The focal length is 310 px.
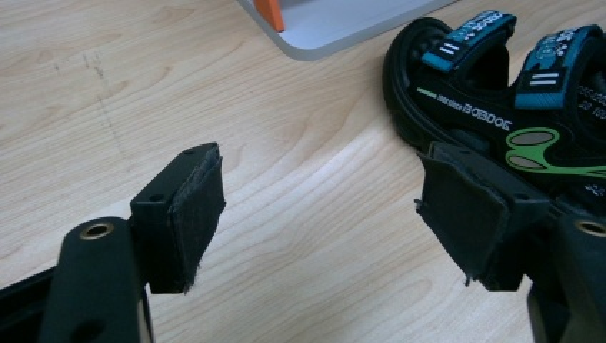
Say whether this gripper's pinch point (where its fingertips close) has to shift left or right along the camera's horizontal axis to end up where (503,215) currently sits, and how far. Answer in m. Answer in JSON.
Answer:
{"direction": "right", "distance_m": 0.042}

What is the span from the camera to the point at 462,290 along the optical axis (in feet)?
0.56

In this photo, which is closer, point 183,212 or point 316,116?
point 183,212

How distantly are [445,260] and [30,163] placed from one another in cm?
26.1

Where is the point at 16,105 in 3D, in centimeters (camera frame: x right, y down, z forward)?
(-20.2, -4.7, 21.7)

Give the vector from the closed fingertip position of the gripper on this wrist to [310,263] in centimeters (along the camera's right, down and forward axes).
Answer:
(0.0, 5.6, 6.6)

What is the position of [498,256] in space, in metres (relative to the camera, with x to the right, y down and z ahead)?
(0.048, 0.021, 0.076)

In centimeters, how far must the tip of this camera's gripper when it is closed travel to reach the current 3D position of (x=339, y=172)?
9.9

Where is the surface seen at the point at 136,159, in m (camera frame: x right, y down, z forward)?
(-0.108, -0.008, 0.201)

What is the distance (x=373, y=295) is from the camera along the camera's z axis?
0.548ft

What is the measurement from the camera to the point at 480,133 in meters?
0.18

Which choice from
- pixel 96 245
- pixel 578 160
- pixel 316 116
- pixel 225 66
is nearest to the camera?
pixel 96 245

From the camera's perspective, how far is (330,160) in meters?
0.21

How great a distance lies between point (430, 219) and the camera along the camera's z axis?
0.10 meters

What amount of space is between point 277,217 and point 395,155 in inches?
3.62

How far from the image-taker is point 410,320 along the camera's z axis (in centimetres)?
16.2

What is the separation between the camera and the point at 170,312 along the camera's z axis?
15.7 centimetres

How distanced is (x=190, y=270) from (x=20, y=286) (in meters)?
0.03

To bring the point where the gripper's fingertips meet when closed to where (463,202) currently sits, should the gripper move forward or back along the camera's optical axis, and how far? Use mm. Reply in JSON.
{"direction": "back", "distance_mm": 22}

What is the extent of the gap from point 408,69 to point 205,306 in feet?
0.63

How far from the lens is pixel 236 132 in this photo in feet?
0.71

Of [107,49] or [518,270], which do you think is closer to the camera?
[518,270]

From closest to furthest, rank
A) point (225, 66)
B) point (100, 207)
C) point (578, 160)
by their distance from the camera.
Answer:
point (578, 160)
point (100, 207)
point (225, 66)

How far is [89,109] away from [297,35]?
0.17m

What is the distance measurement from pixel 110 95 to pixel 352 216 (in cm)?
19.4

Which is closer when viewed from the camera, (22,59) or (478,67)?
(478,67)

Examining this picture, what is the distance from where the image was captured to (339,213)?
19.0 cm
